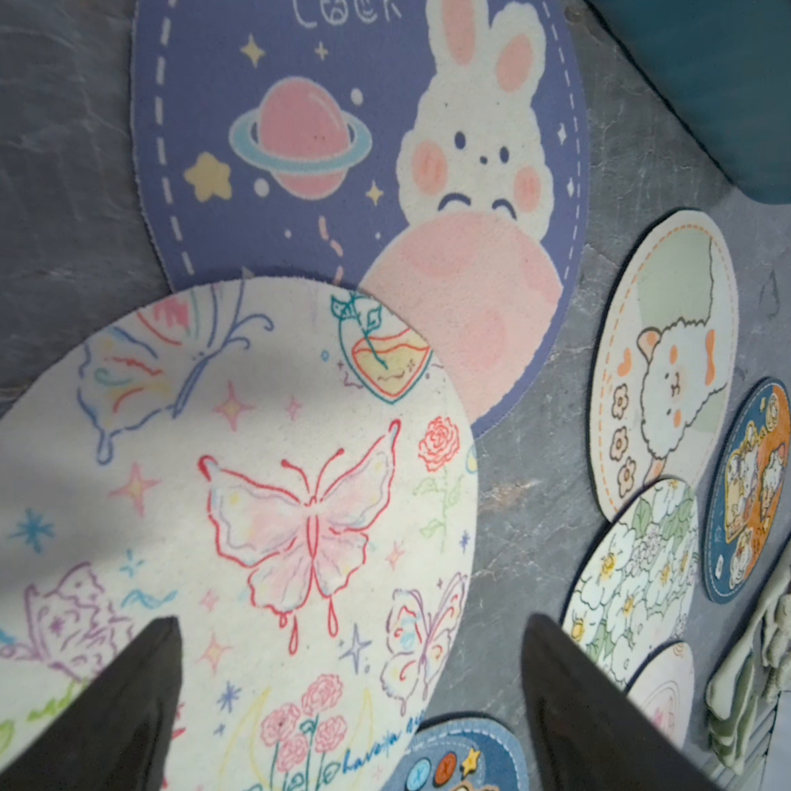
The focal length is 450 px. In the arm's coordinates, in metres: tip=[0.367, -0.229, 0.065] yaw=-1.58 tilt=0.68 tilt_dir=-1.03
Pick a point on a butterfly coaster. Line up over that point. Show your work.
Butterfly coaster: at (212, 512)
Where the gripper would land: (250, 553)
Gap right in the picture ~ -0.010 m
Gap up in the picture ~ 0.015 m
Picture right, in the arm's axes = (cos(yaw), sin(yaw)) = (cos(-1.58), sin(-1.58)) = (-0.009, -1.000)
Picture up, in the arm's axes = (-sin(yaw), cos(yaw)) = (1.000, -0.009)
Move = gap right * picture right + gap up * picture up = -0.010 * (-0.009, -1.000) + 0.015 * (1.000, -0.009) = (0.015, 0.010) m
Goal = tip + move = (0.367, -0.229) + (0.015, 0.010) = (0.382, -0.219) m
Length of the move = sqrt(0.015**2 + 0.010**2) = 0.018 m
Lined up to begin with (within 0.02 m)? 0.018 < 0.02, so yes
